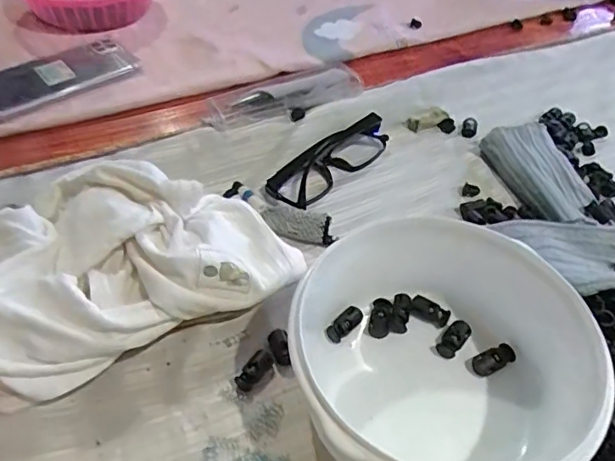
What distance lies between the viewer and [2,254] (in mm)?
340

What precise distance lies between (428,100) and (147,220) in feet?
1.089

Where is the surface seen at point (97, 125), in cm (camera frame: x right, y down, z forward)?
(-22.2, -11.1, 55.3)

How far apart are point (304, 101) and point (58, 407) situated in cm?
34.9

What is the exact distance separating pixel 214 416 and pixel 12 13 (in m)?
0.596

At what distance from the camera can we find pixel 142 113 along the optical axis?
1.796 feet

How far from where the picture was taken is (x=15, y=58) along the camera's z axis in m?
0.591

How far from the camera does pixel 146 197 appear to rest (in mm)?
379

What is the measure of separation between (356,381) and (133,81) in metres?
0.445

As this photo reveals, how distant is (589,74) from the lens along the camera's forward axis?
61.2 cm

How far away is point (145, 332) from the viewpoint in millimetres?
324

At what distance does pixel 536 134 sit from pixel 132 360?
389 millimetres

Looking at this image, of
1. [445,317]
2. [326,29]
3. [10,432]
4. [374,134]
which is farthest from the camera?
[326,29]

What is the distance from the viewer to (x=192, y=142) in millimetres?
494

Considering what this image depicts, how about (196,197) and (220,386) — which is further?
(196,197)

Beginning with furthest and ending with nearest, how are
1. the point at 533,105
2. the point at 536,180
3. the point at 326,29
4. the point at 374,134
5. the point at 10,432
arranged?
the point at 326,29 → the point at 533,105 → the point at 374,134 → the point at 536,180 → the point at 10,432

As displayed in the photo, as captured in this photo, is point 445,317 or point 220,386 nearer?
point 220,386

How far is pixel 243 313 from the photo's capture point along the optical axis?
0.369m

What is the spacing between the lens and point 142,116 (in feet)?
1.771

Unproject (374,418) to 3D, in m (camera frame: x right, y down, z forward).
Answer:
(0.041, 0.114, 0.323)

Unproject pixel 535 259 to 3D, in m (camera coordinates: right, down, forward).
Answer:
(0.137, 0.018, 0.322)

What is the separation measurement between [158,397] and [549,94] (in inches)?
19.80

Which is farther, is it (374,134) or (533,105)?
(533,105)
